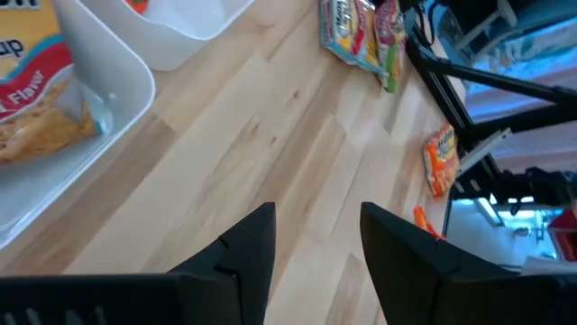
Question: Could you estimate how far the spot at (331, 107) is from the camera?
a. 913 millimeters b. 4220 millimeters c. 424 millimeters d. 1963 millimeters
Answer: c.

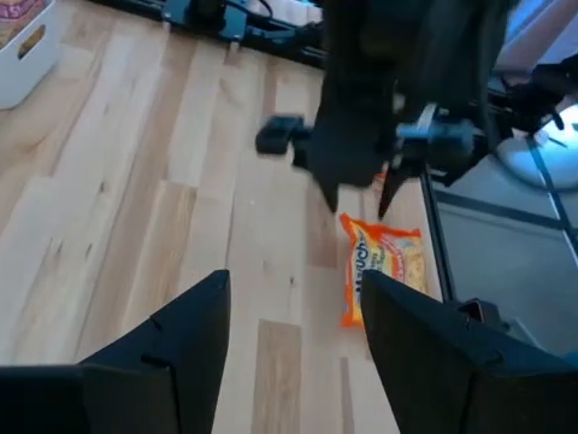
Question: Could you estimate how far the spot at (528, 97) is from the camera?
a. 730 millimeters b. 500 millimeters c. 342 millimeters
Answer: a.

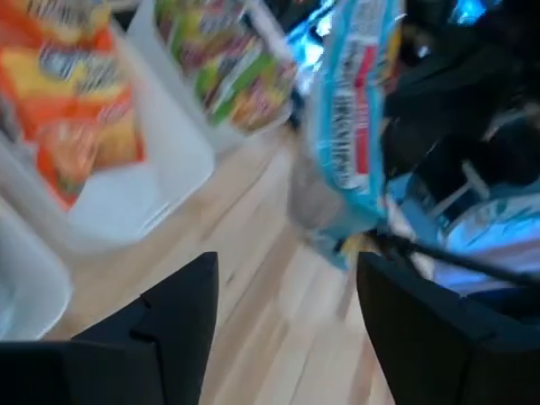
Question: Could you estimate how far the spot at (483, 60) is from the camera?
a. 45 millimeters b. 79 millimeters c. 139 millimeters d. 246 millimeters
Answer: d.

